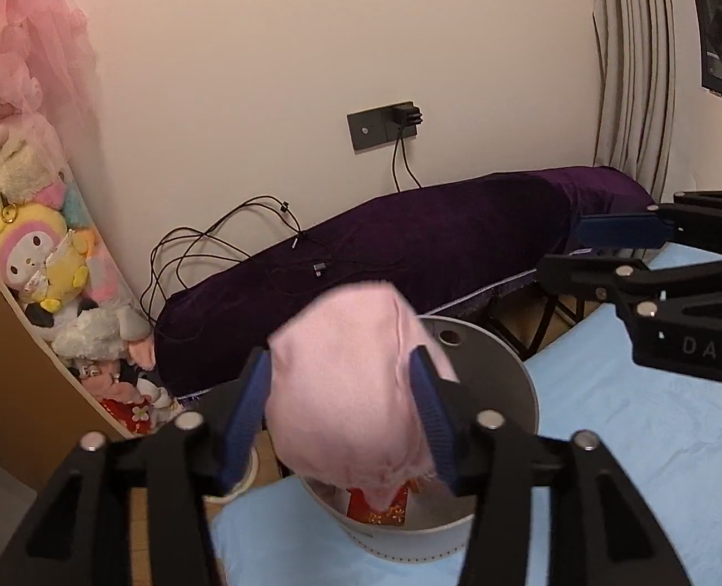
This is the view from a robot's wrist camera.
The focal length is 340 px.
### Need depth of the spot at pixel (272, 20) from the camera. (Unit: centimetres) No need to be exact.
Approx. 51 centimetres.

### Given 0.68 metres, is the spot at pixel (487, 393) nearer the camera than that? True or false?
True.

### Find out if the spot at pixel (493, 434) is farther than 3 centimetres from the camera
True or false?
True.

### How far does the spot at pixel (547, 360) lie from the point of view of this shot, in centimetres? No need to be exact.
Approx. 59 centimetres.

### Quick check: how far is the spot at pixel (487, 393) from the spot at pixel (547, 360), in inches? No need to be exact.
Approx. 13 inches.

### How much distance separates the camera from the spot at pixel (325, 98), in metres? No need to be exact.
Approx. 0.65 metres.

